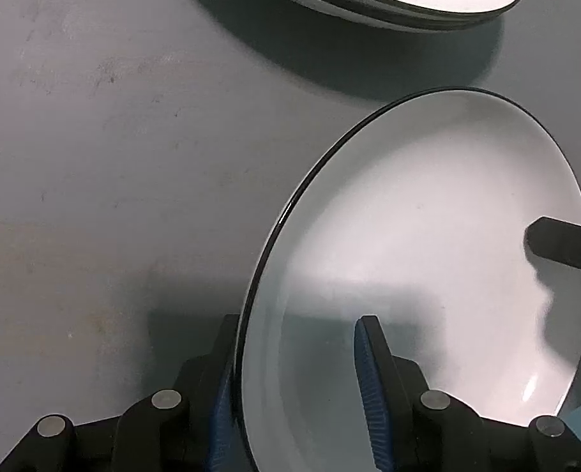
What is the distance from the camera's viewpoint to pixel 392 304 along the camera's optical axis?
0.14 m

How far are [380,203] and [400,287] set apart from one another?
0.03 metres

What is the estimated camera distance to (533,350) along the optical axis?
0.16 metres

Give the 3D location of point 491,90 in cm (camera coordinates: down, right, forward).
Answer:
(-7.0, 9.6, 16.2)

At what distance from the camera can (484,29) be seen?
0.525ft

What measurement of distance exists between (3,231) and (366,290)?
12.3 cm

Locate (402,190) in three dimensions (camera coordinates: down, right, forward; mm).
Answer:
(-15, 38, 130)

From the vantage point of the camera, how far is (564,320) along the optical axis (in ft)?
0.53

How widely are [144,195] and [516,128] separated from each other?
138 millimetres

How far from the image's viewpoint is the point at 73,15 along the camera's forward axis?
0.341ft

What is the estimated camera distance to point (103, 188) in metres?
0.11

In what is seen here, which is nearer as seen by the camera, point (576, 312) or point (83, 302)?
point (83, 302)

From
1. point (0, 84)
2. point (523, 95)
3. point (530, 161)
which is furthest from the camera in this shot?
point (523, 95)

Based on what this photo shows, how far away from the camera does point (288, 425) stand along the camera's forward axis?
119 millimetres

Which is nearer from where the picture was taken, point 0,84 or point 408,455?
point 408,455

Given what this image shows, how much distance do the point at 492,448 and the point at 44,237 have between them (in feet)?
0.44

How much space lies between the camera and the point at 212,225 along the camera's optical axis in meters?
0.12

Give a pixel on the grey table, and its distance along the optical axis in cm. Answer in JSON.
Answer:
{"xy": [14, 145], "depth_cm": 10.1}
